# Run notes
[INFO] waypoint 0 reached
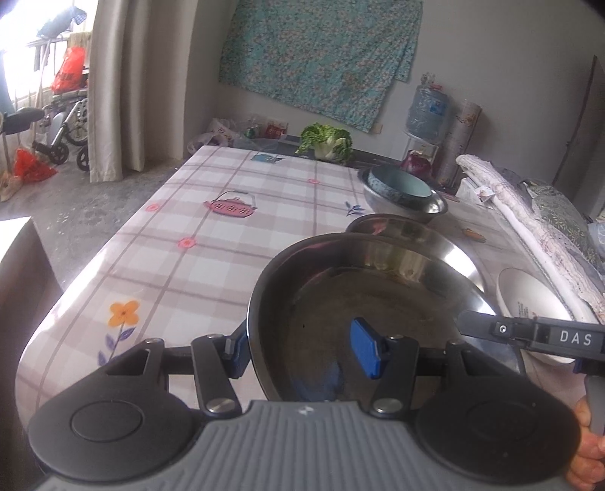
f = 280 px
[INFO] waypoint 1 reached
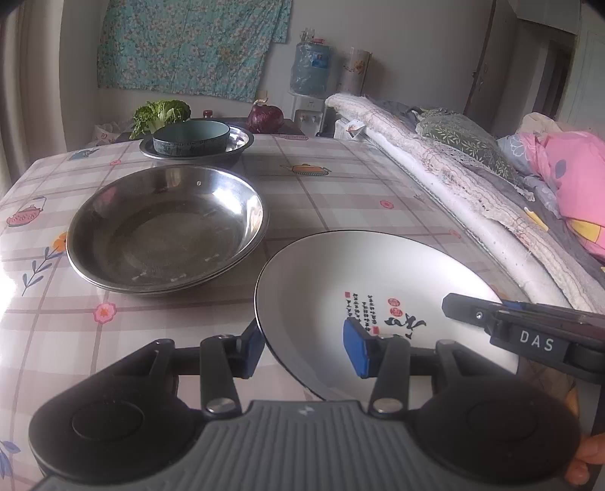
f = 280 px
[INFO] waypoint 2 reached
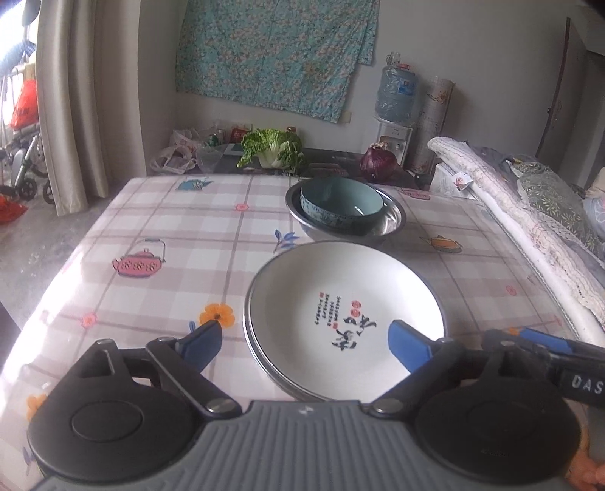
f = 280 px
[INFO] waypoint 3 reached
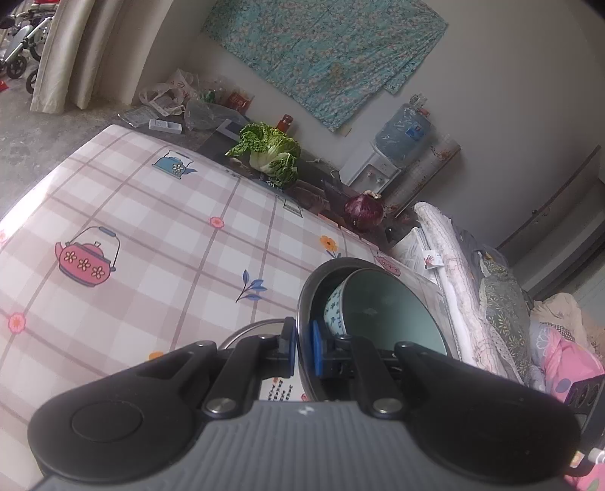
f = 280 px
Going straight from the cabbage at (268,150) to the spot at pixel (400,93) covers 164 cm.
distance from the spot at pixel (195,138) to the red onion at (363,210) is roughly 113 cm
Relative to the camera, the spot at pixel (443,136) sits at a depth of 177 cm.
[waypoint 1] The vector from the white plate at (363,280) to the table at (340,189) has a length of 22 cm.
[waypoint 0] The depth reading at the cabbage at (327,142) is 73 cm.
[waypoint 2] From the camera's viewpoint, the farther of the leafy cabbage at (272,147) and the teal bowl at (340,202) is the leafy cabbage.
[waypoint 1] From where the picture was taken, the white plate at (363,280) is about 22 cm away.
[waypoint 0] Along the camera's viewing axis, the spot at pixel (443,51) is 152 cm out.
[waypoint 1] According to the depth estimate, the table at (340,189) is 40 cm from the camera.
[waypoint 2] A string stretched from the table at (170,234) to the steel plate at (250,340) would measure 23 cm.
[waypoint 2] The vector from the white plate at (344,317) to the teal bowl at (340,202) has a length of 20 cm.
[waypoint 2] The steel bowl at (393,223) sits 37 cm from the camera.
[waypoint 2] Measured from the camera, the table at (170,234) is 36 cm away.
